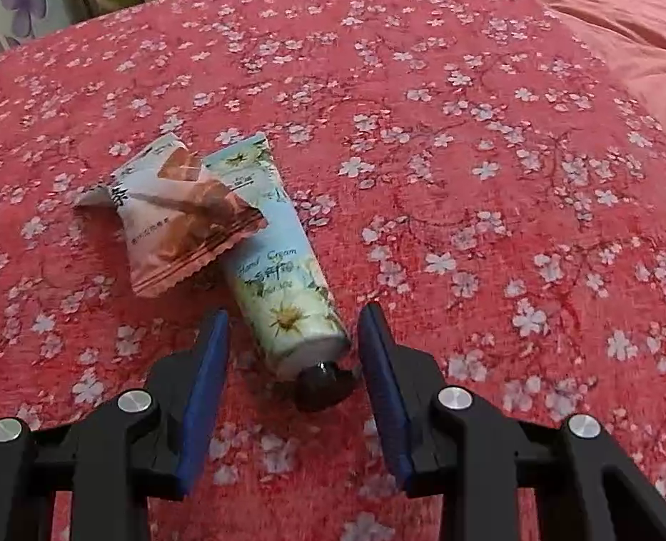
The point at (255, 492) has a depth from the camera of 0.109 m.
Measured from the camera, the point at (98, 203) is 0.167 m away.
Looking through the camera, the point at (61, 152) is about 0.191 m away.
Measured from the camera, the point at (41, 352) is 0.132 m away.
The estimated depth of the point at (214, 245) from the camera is 0.123 m.
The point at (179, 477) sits 0.067 m from the camera.
